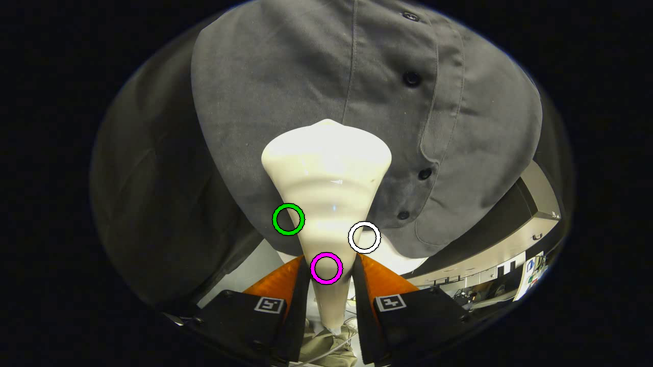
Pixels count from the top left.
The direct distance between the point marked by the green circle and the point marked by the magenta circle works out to 11.2 cm.
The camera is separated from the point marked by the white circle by 24.6 cm.
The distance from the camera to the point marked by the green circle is 21.4 cm.
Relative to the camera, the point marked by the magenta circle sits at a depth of 11.8 cm.
